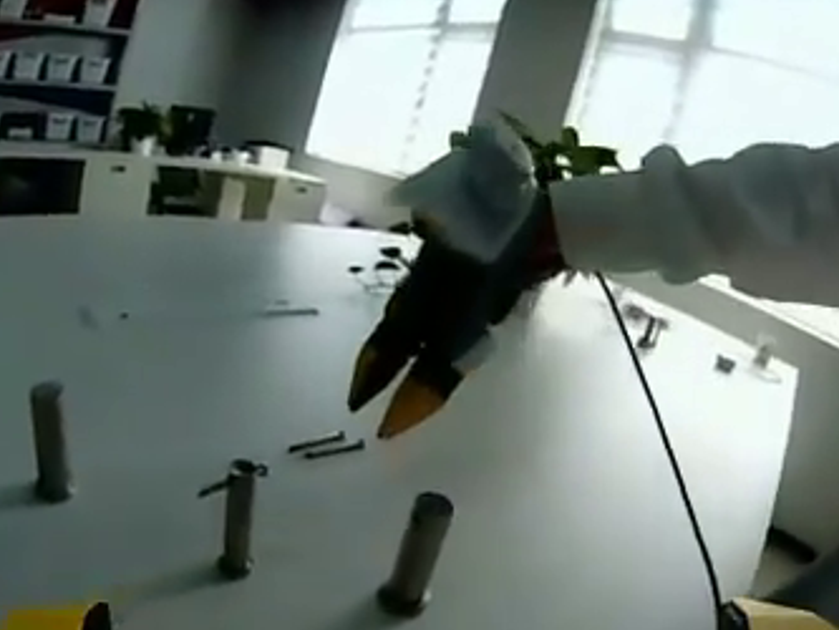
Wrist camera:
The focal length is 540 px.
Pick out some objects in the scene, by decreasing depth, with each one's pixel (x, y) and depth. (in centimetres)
1. white storage box: [26, 64], 332.2 cm
2. green potted plant: [142, 127], 280.8 cm
3. green potted plant: [560, 157], 90.3 cm
4. grey metal cylinder: [406, 593], 25.4 cm
5. grey metal cylinder: [56, 482], 24.8 cm
6. grey metal cylinder: [235, 560], 24.6 cm

